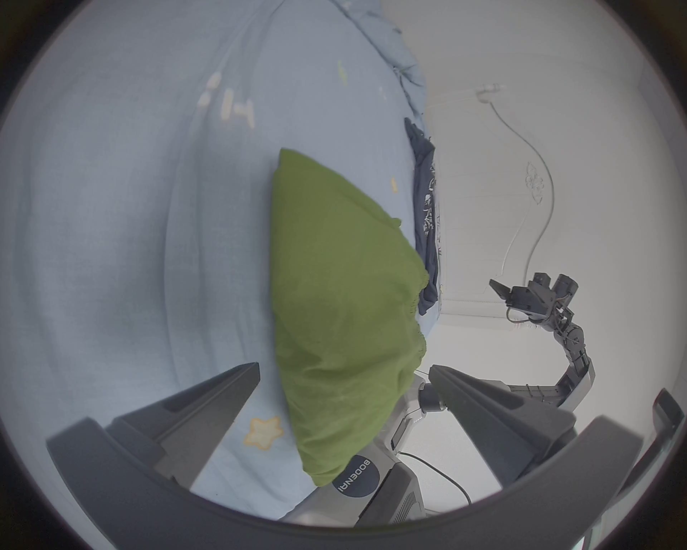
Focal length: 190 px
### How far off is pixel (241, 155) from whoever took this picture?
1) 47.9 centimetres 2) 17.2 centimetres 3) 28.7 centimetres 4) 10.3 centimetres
4

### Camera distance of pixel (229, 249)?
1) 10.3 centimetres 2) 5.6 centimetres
1

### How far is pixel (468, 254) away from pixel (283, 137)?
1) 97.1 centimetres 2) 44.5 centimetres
1

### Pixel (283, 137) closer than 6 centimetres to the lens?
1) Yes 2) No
2

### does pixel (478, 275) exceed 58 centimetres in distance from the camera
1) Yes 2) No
1

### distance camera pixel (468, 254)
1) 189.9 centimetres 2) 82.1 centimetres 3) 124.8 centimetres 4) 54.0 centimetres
2

